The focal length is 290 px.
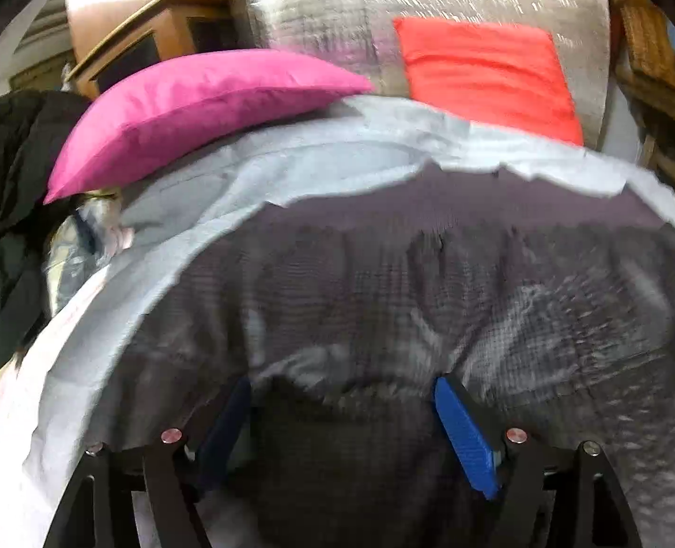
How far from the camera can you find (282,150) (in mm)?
312

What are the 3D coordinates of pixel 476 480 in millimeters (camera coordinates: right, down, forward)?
(39, 56, 58)

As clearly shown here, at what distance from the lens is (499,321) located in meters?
0.118

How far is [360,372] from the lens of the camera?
0.113m

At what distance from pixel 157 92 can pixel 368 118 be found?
0.259m

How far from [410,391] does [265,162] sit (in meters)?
0.291

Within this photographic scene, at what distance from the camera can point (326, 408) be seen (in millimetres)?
106

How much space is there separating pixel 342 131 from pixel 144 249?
0.282 meters

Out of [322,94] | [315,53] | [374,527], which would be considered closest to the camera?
[374,527]

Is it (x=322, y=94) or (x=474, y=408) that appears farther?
(x=322, y=94)

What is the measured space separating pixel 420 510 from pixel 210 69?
403mm

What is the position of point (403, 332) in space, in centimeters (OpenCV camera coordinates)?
(2.9, 2.6, 12.5)

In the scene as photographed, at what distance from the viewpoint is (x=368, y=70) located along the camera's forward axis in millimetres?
622

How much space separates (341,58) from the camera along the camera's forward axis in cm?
60.6

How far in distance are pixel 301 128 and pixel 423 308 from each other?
11.08 inches

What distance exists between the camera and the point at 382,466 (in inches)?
3.29

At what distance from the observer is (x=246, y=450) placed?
0.091m

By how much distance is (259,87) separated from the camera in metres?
0.262

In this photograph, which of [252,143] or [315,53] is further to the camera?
[315,53]

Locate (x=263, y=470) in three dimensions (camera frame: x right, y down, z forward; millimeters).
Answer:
(-27, 70, 84)

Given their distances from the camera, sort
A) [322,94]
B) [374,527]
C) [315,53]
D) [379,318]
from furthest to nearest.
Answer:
1. [315,53]
2. [322,94]
3. [379,318]
4. [374,527]

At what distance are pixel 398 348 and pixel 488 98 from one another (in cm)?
53.8

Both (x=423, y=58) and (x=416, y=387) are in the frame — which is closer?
(x=416, y=387)
